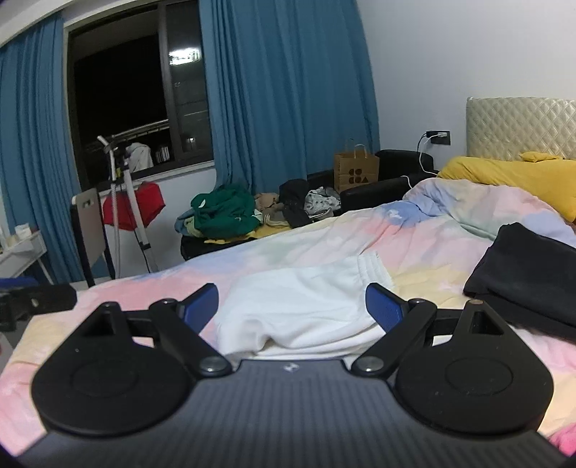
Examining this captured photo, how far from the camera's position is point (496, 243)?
510mm

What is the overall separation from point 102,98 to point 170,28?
0.77 metres

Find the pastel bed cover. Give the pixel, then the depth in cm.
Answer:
(432, 230), 75.0 cm

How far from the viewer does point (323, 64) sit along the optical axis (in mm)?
1799

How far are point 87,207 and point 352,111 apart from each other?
76.58 inches

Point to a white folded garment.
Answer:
(306, 306)

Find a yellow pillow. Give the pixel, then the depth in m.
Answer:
(521, 179), 0.765 m

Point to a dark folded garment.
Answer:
(529, 273)

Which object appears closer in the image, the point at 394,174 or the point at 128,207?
the point at 128,207

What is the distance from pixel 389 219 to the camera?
87.7 centimetres

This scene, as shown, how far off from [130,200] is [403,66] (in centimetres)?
193.5

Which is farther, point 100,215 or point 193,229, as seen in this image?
point 193,229

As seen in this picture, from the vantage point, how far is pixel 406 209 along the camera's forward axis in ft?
3.09

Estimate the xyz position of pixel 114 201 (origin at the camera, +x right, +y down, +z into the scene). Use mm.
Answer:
(-920, -121, 1156)

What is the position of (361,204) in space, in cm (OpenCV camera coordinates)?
(34.7, -10.5, 133.2)

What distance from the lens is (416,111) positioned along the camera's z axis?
1.61 meters

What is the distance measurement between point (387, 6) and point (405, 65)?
0.54 m

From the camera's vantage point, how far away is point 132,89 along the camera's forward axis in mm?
1617

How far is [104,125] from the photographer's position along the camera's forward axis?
1635 millimetres

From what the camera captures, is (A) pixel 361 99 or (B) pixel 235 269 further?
(A) pixel 361 99

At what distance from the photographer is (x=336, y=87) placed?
188.1 centimetres

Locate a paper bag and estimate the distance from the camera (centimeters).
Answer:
[356,172], 182.8 centimeters
